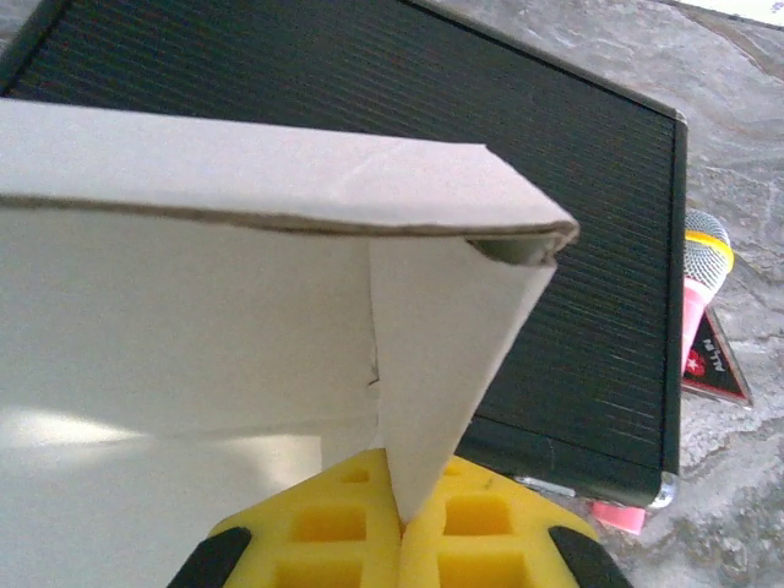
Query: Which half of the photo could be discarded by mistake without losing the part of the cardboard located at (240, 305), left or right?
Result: Right.
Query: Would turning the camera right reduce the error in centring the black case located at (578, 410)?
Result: Yes.
